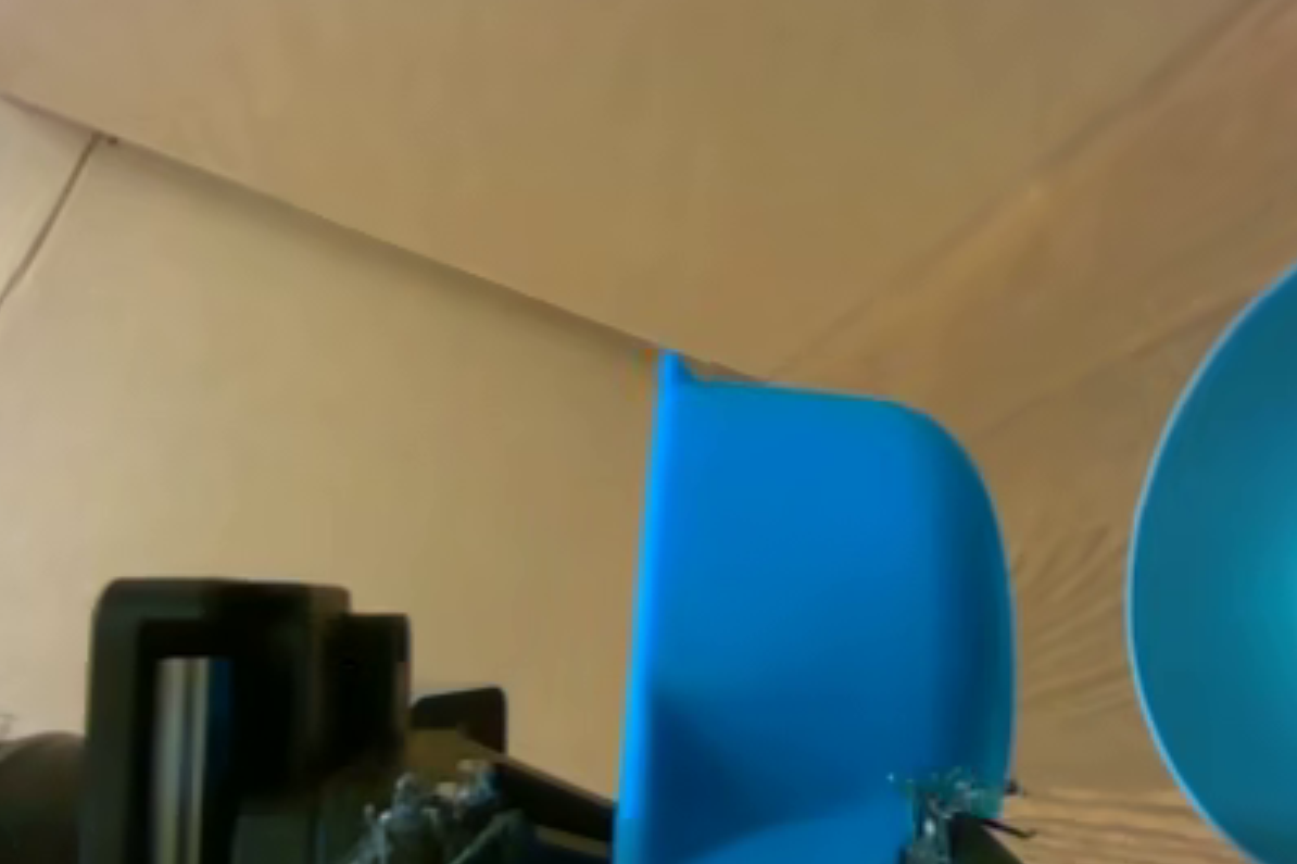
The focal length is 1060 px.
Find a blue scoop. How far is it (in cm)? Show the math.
Position in the image: (793, 663)
Endpoints: (626, 704), (1011, 753)
Apparent size = √((1011 - 626)² + (753 - 704)²) = 388 px
Real size ≈ 5.0 cm
Depth = focal length · real size / apparent size = 1060 · 5.0 / 388 = 13.7 cm
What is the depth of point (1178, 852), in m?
0.397
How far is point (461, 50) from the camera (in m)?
0.648
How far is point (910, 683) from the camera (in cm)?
12.8
